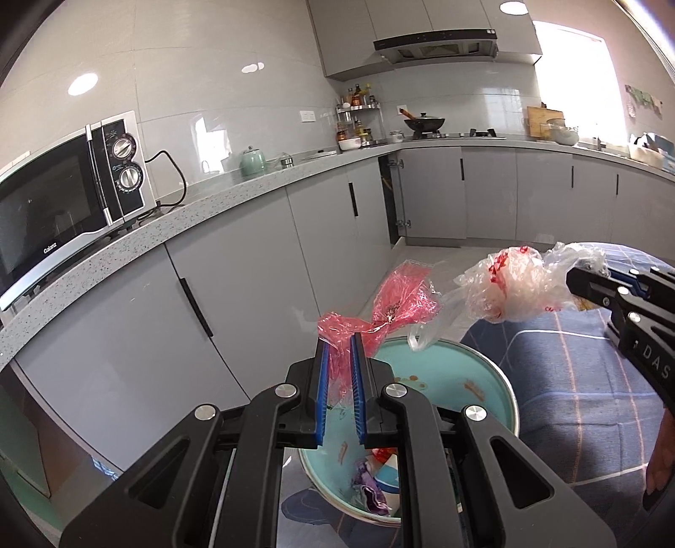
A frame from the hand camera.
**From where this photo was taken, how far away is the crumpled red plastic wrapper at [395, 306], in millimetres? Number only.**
168

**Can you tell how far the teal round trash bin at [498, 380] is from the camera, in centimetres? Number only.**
21.9

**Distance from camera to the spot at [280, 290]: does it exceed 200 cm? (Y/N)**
N.

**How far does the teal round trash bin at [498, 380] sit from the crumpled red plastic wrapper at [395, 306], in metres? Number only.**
0.165

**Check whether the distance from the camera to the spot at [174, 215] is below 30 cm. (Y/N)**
N.

